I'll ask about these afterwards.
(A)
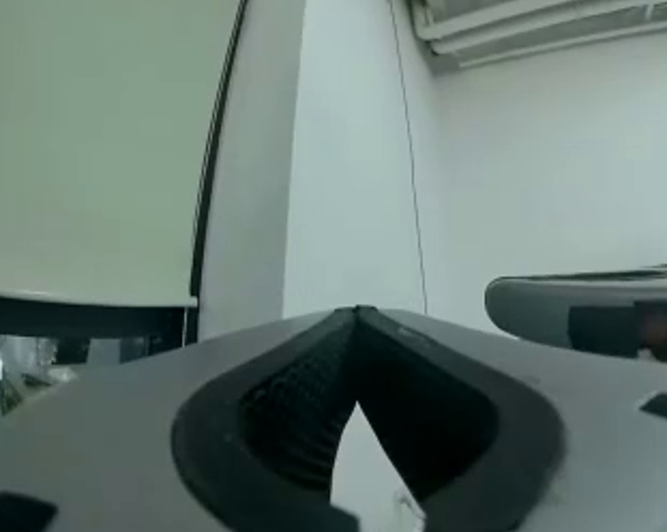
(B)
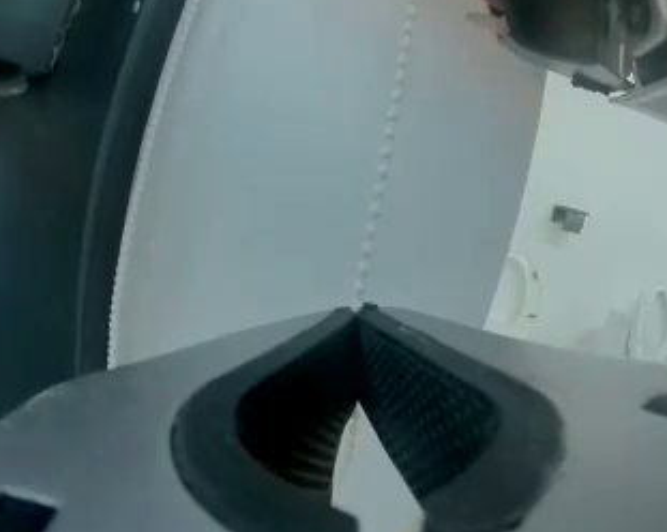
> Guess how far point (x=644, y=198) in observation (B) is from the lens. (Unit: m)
1.481
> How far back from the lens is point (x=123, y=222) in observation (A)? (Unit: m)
0.492
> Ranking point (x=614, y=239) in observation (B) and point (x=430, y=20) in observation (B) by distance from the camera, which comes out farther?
point (x=614, y=239) in observation (B)
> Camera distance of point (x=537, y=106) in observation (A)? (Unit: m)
1.510
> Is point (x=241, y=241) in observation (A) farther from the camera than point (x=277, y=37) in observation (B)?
Yes.
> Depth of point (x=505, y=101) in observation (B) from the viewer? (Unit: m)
0.153
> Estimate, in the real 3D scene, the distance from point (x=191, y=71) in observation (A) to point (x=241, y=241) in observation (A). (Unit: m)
0.368
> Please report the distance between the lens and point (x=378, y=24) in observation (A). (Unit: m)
0.951
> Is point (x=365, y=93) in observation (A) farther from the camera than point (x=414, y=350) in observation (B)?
Yes.
